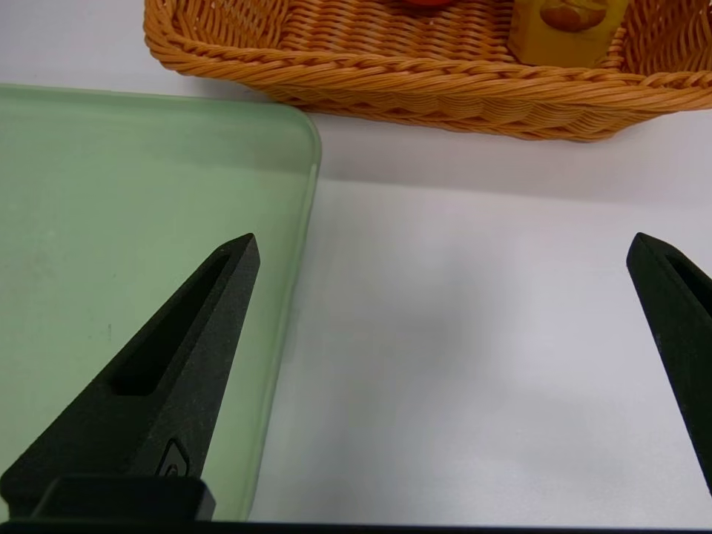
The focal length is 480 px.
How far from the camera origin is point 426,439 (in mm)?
249

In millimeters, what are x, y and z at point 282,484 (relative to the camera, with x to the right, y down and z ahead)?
(-38, 114, 254)

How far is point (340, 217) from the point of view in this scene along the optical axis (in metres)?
0.30

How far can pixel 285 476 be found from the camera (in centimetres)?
25.5

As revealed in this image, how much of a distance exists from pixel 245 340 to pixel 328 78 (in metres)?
0.15

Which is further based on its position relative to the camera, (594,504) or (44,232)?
(44,232)

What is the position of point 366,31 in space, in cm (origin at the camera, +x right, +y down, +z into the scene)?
(0.7, -15.9, 32.6)

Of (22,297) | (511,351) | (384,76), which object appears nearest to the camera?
(384,76)

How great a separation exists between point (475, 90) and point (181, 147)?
204 mm

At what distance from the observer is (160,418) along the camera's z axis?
7.2 centimetres

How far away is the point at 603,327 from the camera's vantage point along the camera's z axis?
0.830 ft

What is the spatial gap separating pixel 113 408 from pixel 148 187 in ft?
0.91

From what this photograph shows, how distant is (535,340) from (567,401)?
3.5 centimetres

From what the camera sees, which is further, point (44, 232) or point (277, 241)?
point (44, 232)

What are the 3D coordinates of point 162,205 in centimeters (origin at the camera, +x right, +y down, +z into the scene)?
(-12.1, -3.9, 31.7)

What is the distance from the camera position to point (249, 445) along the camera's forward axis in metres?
0.26

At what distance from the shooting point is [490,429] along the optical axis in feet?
0.81

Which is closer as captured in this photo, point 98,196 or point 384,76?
point 384,76

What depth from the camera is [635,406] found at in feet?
0.78

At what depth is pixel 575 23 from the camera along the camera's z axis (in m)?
0.25

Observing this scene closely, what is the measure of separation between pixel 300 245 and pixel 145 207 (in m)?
0.11

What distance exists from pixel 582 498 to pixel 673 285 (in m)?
0.18

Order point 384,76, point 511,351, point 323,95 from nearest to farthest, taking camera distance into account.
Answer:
point 384,76 < point 511,351 < point 323,95
